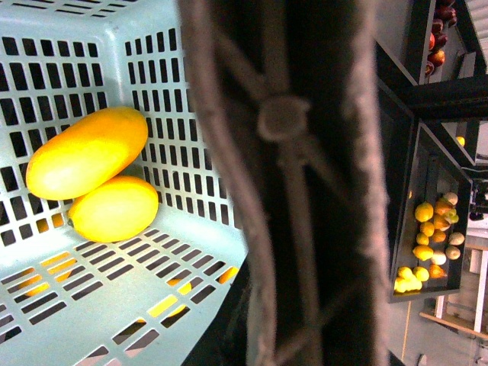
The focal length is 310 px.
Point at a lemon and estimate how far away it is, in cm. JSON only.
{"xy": [115, 208], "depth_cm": 28.2}
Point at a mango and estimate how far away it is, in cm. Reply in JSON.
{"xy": [88, 152], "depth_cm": 24.7}
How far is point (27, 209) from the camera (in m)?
0.275
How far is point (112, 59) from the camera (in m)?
0.295
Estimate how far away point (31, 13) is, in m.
0.241
